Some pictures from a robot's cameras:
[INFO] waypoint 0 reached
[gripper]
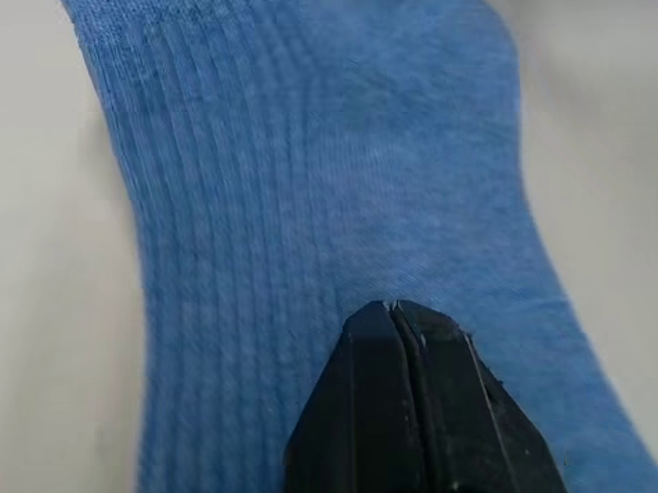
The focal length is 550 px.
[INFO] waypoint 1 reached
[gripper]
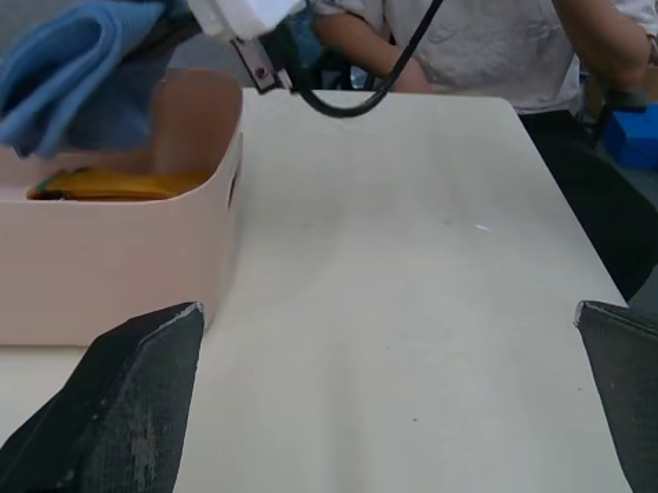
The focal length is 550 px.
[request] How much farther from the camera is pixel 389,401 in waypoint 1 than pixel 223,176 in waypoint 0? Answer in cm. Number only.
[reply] 16.1
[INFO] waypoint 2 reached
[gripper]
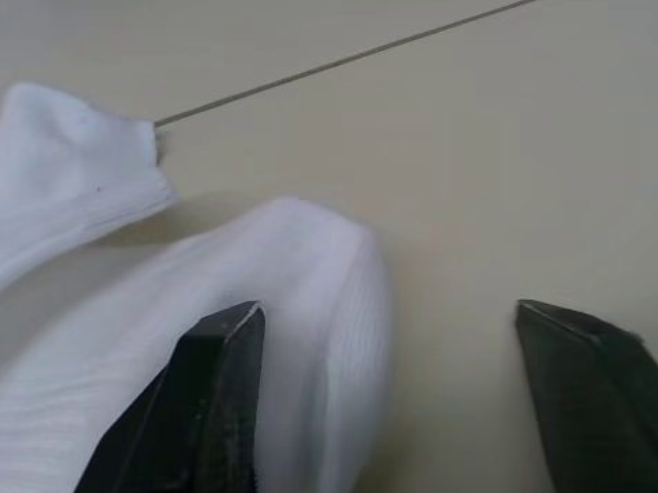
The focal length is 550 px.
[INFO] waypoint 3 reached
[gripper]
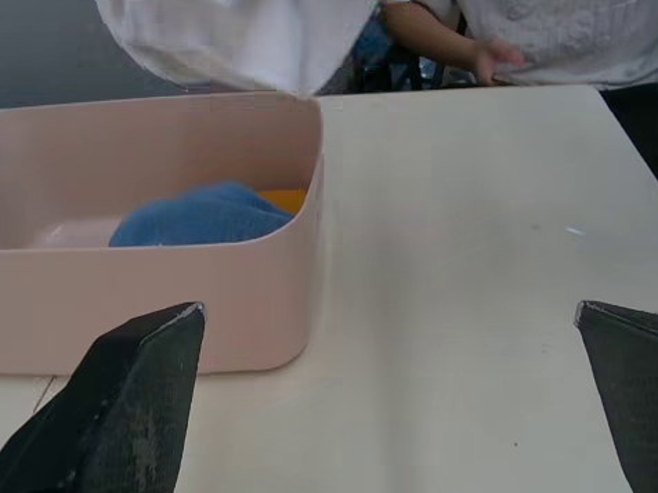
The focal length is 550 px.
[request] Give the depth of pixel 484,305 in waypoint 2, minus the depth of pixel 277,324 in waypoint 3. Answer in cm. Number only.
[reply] -17.1
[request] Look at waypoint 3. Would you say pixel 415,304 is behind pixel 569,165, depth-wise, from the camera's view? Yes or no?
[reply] No.
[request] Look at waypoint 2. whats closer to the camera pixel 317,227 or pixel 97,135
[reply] pixel 317,227
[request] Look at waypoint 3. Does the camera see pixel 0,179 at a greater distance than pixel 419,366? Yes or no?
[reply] Yes.
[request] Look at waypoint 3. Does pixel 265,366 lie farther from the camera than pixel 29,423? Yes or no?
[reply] Yes.
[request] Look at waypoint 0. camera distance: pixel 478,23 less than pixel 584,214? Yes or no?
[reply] No.
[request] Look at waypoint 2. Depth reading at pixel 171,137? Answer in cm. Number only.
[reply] 18.1
